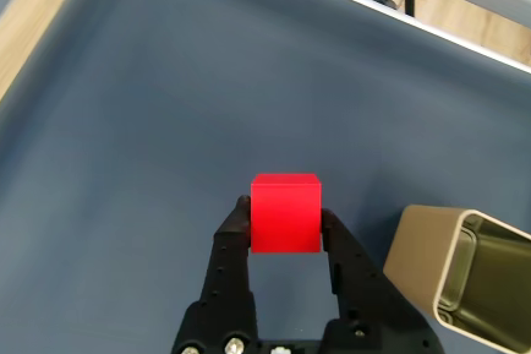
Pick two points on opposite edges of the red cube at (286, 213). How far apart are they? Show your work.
Physical span ≈ 3.2 cm
Edges: (251, 213), (319, 213)
Span in the image = 319 − 251 = 68 px
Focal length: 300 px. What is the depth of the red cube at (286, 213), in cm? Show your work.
Distance from the camera = focal length × physical span ÷ span in the image = 300 × 3.2 ÷ 68 = 14.1 cm
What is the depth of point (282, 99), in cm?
30.0
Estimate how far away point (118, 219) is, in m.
0.271
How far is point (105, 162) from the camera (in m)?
0.278
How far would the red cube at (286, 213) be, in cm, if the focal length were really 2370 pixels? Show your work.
Distance from the camera = focal length × physical span ÷ span in the image = 2370 × 3.2 ÷ 68 = 111.5 cm
